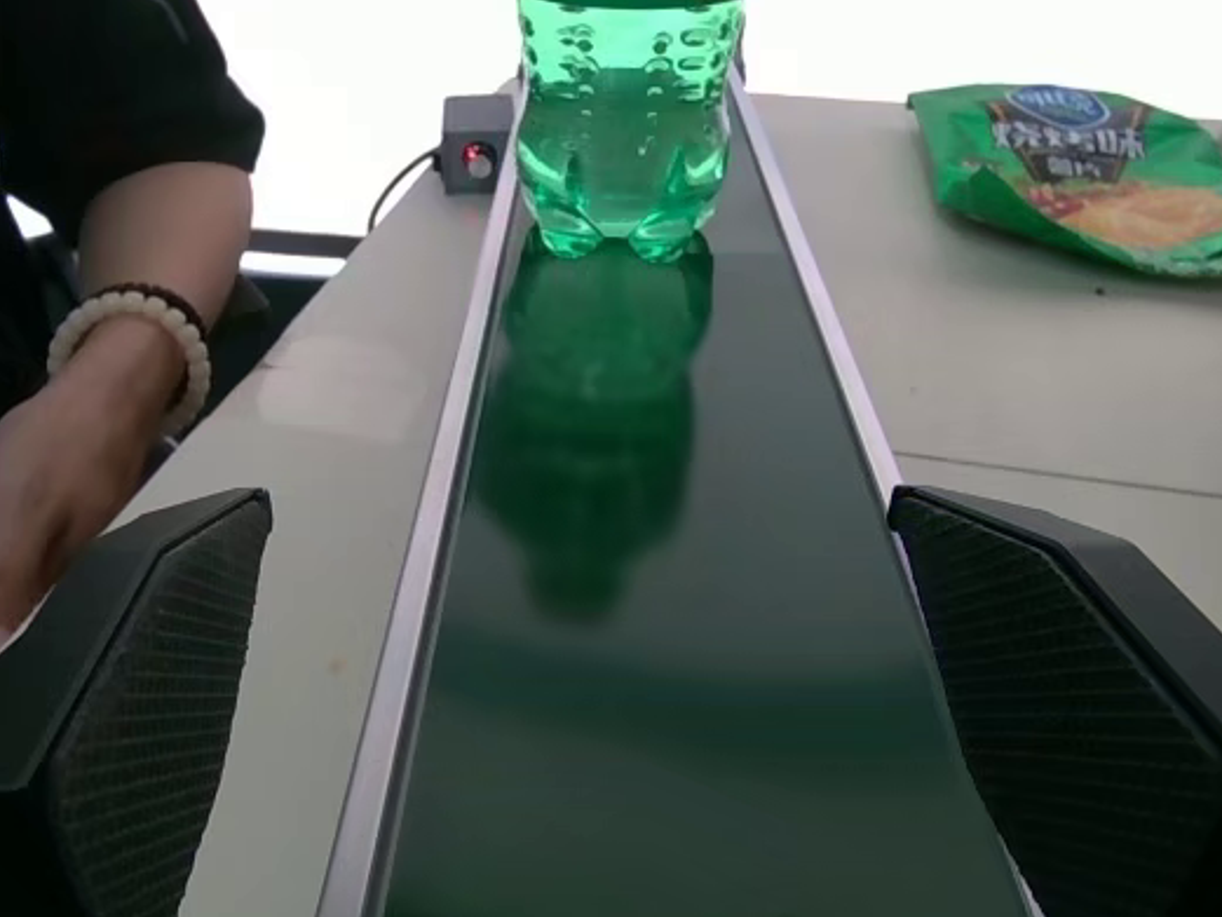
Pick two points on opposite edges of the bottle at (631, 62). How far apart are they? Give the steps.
Real span ≈ 5.3 cm
Endpoints: (526, 62), (730, 62)
Apparent span = 730 - 526 = 204 px
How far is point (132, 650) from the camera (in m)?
0.07
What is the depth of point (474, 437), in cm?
20.8
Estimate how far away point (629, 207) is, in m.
0.26
